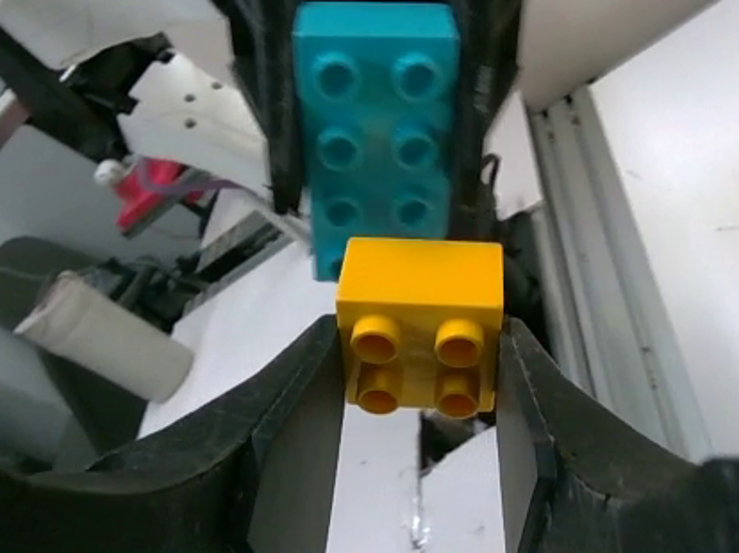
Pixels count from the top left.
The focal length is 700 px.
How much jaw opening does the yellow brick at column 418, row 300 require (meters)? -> about 0.031m
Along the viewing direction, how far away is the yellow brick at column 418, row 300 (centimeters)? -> about 13.0cm
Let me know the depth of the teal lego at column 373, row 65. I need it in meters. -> about 0.140m
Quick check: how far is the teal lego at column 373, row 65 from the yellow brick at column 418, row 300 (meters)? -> about 0.048m
